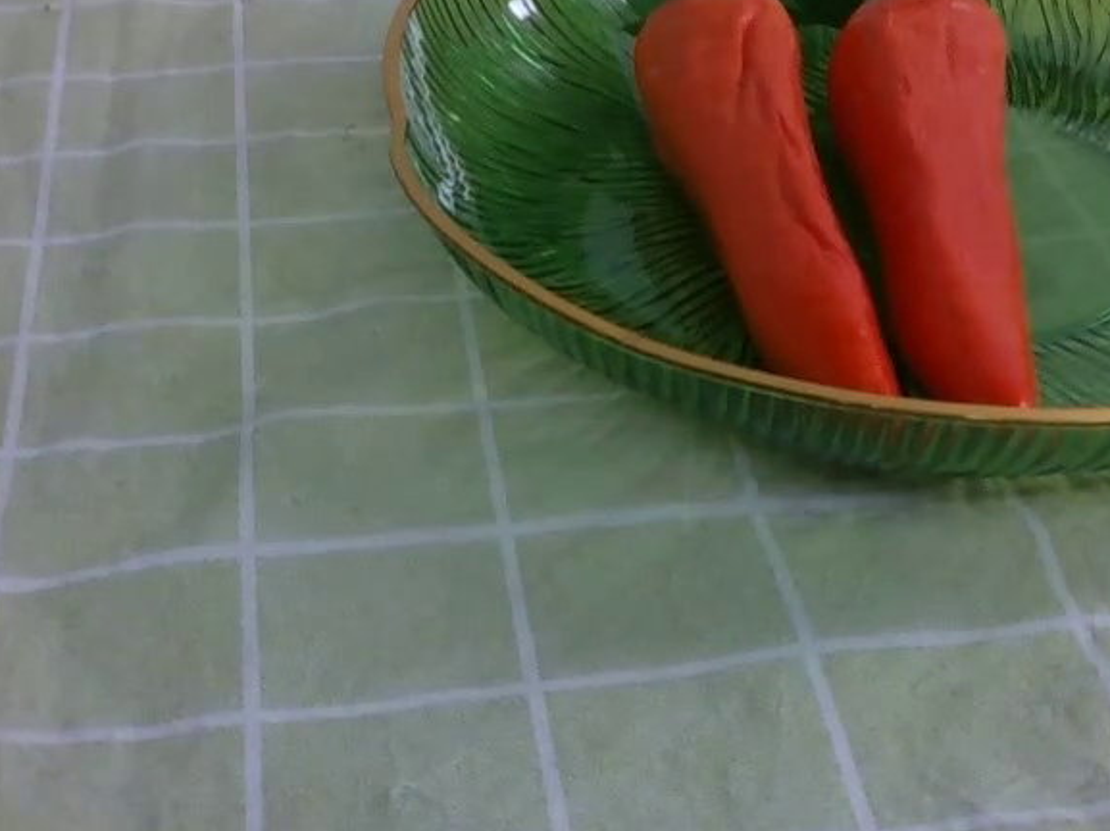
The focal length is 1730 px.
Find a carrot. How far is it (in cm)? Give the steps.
Position in the image: (918, 68)
Opposite edges: (834, 128), (1005, 117)
Size in pixels = sqrt((1005 - 834)^2 + (128 - 117)^2) = 171 px
True size: about 3.6 cm
Depth = focal length * true size / size in pixels = 1730 * 3.6 / 171 = 36.4 cm
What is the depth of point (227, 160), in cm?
41.8
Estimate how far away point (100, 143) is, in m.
0.43
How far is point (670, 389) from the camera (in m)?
0.31
